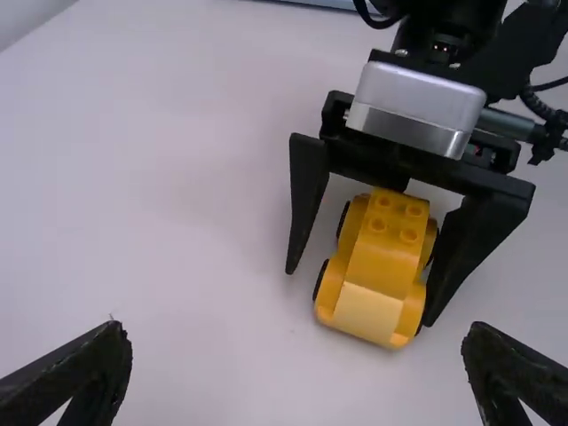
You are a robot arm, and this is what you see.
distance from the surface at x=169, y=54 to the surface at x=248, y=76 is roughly 0.101 m
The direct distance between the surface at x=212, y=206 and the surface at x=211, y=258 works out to 0.044 m.
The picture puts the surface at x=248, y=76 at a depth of 0.357 m.
